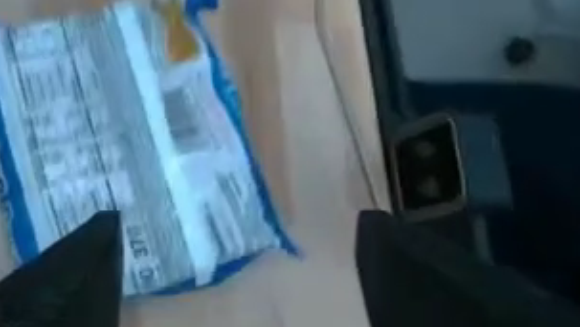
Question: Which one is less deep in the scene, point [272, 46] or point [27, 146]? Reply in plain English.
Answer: Point [27, 146] is the nearer one.

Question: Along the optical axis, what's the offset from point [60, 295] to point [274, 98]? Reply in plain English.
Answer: Point [274, 98] is farther by 261 millimeters.

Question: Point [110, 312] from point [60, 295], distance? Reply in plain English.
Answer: Somewhere around 19 millimeters.

